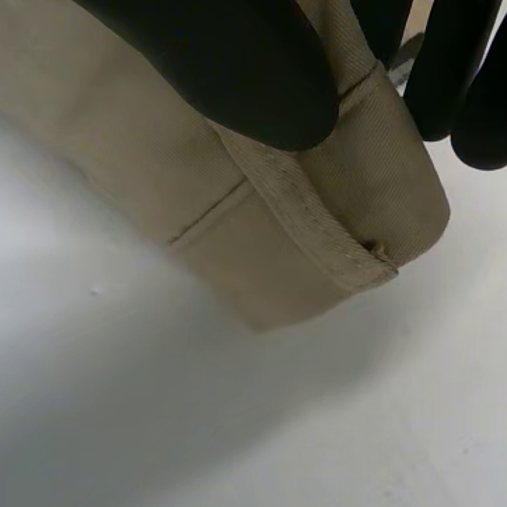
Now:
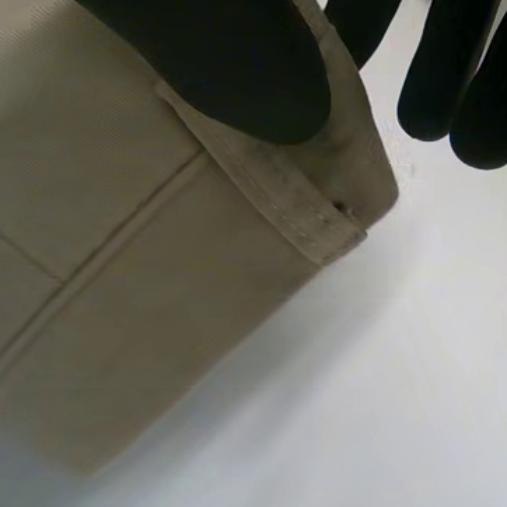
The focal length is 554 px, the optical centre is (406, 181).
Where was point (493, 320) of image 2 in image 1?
out of view
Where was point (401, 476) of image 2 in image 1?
out of view
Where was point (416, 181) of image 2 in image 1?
out of view
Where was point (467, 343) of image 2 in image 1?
out of view
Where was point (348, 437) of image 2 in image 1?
out of view
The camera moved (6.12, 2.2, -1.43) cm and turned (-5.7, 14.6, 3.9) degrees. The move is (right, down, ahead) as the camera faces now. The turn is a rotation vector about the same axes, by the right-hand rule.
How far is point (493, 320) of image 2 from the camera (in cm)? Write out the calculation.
Match in image 1: out of view, so can't triangulate
Estimated depth ≈ 38.1 cm
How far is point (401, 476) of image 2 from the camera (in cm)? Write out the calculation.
Match in image 1: out of view, so can't triangulate
Estimated depth ≈ 25.5 cm
